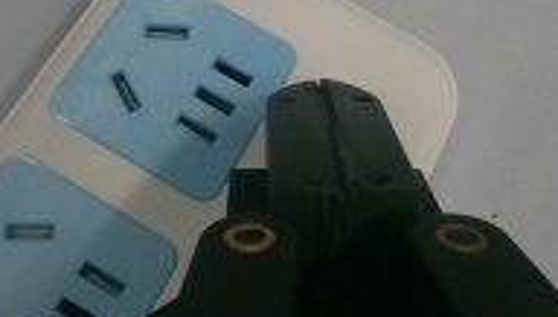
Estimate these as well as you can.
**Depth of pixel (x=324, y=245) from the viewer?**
Roughly 8.1 centimetres

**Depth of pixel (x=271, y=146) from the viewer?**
Roughly 8.6 centimetres

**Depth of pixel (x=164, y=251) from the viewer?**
Roughly 10.6 centimetres

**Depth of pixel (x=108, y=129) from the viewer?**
Roughly 11.0 centimetres

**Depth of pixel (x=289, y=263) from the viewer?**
Roughly 6.9 centimetres

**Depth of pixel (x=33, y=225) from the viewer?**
Roughly 10.4 centimetres

